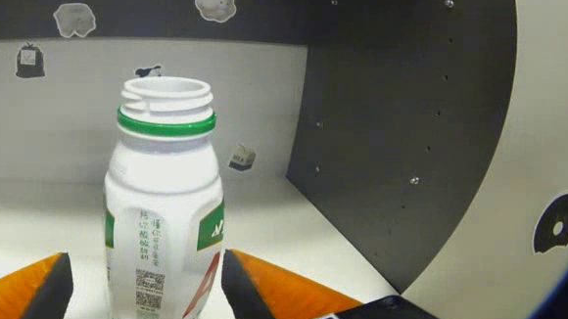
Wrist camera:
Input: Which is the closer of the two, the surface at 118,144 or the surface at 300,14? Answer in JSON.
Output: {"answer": "surface at 118,144"}
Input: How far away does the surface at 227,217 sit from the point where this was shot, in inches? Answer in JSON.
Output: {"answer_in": 14.1}
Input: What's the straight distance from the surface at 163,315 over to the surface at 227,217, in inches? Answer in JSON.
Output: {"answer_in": 8.7}
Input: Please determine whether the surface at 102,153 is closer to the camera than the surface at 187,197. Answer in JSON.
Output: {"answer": false}
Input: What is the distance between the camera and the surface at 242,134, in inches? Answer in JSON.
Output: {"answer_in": 16.4}
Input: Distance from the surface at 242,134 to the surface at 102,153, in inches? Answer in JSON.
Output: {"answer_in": 7.3}
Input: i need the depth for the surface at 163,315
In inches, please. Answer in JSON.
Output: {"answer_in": 5.5}
